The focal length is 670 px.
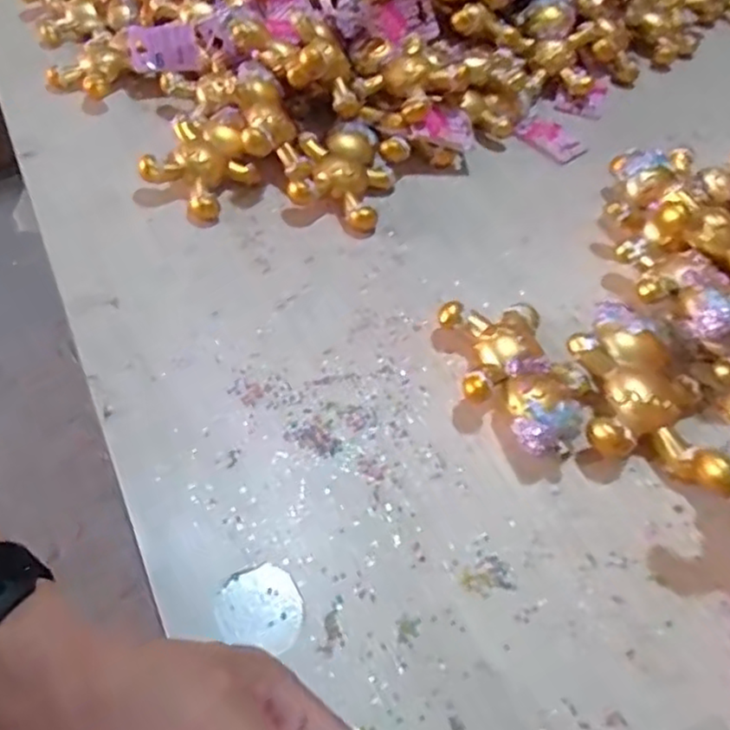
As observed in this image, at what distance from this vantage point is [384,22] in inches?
24.50

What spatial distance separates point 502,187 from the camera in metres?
0.596

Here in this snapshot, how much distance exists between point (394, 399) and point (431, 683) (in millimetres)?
160

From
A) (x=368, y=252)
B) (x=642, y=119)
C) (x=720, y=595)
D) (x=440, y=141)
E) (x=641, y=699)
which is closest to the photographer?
(x=641, y=699)

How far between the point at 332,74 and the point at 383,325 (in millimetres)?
239

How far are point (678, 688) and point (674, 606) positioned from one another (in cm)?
4.0

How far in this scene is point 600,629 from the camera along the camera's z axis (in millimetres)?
388

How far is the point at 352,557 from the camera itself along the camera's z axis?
379 mm

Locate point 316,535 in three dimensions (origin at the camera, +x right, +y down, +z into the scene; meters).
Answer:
(-0.030, 0.092, 0.381)

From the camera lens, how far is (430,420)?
440 mm

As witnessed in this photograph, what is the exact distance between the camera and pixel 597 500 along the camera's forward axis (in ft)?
1.413

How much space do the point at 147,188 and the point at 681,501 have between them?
426 mm

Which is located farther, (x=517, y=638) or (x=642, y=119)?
(x=642, y=119)

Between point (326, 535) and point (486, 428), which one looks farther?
point (486, 428)

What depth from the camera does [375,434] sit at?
0.426 m

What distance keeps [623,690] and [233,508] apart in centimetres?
21.0

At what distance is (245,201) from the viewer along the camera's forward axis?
52.7 cm

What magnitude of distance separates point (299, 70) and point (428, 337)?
246 mm

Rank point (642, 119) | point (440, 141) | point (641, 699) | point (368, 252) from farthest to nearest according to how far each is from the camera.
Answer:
1. point (642, 119)
2. point (440, 141)
3. point (368, 252)
4. point (641, 699)

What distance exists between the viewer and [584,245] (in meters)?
0.572

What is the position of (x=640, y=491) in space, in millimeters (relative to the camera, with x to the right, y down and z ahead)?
(156, 71, 441)

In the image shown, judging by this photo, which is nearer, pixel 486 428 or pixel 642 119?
pixel 486 428

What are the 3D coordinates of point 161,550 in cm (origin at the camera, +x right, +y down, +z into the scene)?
(-10.9, 9.7, 35.3)
